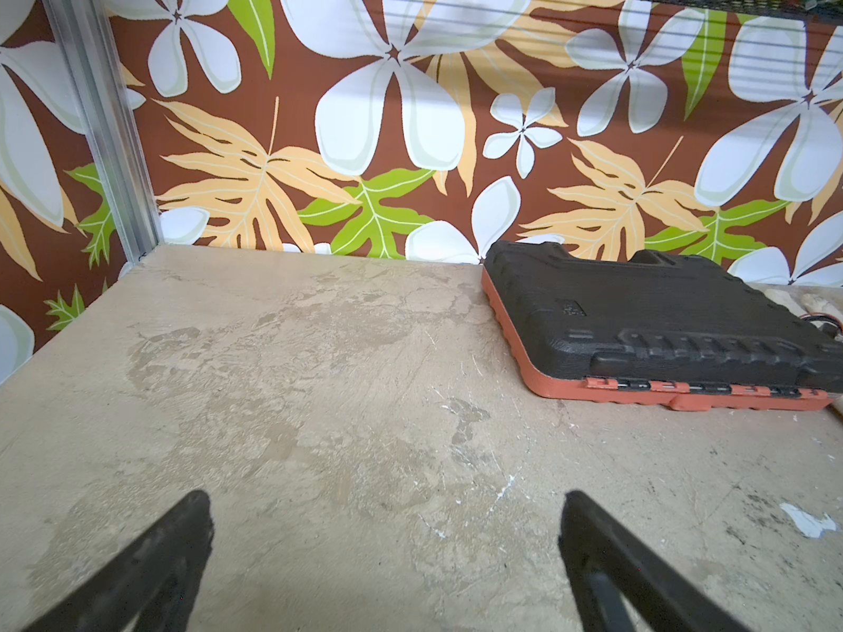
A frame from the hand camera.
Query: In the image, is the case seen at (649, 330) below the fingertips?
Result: No.
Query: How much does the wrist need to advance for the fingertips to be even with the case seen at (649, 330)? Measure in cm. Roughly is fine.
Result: Counting only the direction the gripper points, the case seen at (649, 330) is ahead of the jaw tips by 18 cm.
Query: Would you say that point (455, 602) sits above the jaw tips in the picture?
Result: No.
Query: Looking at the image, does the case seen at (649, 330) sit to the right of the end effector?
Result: Yes.
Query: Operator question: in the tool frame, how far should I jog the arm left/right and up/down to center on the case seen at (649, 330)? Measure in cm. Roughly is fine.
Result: The alignment correction needed for the case seen at (649, 330) in the gripper's own frame is 21 cm to the right and 5 cm down.
